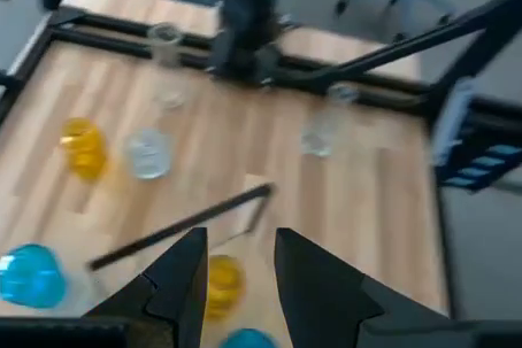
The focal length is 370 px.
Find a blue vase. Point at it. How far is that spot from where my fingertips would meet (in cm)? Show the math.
Where the fingertips would meet: pixel (246, 245), depth: about 11.0 cm
Blue vase: pixel (31, 280), depth: about 41.0 cm
Forward = object depth - fingertip depth = 41.0 - 11.0 = 30.0 cm
Right of the fingertips: about -20.9 cm
Down from the fingertips: about 9.2 cm
Straight-line distance = sqrt(forward^2 + right^2 + down^2) = sqrt(30.0^2 + (-20.9)^2 + 9.2^2) = 37.7 cm
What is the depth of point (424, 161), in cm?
66.1
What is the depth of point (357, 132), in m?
0.677
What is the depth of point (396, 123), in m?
0.698
